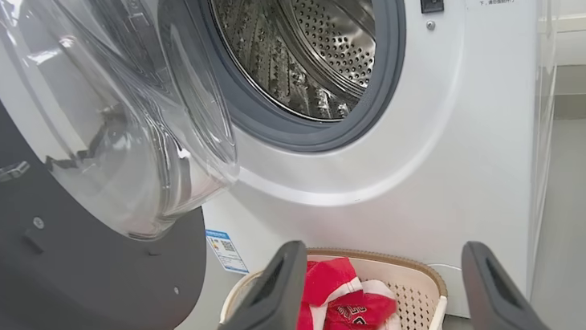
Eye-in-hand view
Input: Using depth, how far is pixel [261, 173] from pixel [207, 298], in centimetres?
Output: 34.8 cm.
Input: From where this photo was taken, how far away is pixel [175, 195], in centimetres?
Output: 34.9 cm.
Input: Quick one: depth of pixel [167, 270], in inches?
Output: 13.5 in.
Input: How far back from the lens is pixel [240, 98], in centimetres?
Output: 62.0 cm.
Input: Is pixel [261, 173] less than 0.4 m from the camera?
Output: Nope.
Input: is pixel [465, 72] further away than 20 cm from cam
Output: Yep.
